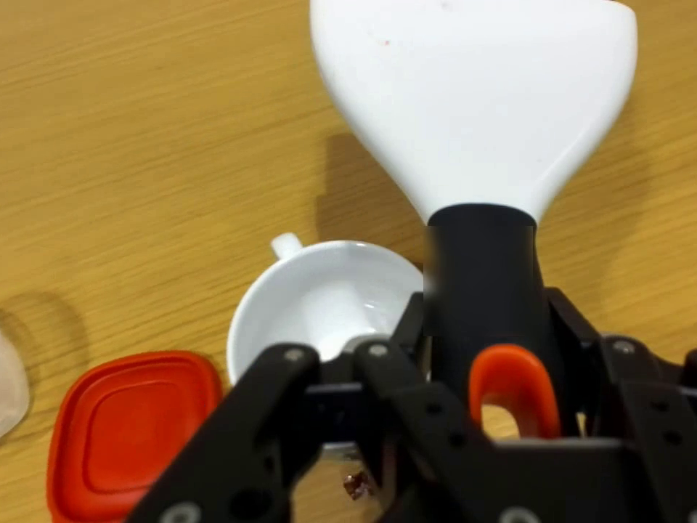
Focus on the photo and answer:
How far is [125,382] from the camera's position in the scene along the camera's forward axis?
14.99 inches

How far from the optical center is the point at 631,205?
0.401 m

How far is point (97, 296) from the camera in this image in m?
0.428

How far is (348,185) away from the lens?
45.3cm

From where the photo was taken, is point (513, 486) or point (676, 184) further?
point (676, 184)

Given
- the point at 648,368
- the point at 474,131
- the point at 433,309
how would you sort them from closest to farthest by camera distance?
the point at 648,368 < the point at 433,309 < the point at 474,131

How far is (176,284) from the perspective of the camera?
1.393 feet

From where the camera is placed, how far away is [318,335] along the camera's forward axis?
366mm

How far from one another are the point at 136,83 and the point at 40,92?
97mm

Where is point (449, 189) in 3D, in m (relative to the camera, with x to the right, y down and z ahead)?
(0.033, -0.024, 0.173)

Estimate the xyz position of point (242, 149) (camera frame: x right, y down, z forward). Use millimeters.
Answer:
(-94, -101, 488)

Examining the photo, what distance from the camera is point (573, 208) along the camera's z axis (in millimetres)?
413

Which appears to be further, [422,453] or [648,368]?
[648,368]

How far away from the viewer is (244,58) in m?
0.550

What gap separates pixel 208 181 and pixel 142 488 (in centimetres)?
24.7

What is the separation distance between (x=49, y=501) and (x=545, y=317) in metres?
0.342

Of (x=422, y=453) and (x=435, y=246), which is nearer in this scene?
(x=422, y=453)

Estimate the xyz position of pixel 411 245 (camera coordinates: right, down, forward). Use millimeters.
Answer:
(49, -12, 412)

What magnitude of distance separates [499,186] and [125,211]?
1.244 feet

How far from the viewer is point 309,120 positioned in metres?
0.498

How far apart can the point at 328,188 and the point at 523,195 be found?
0.297 m

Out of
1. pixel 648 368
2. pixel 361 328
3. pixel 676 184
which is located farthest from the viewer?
pixel 676 184

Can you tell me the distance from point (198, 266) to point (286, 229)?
0.075 meters
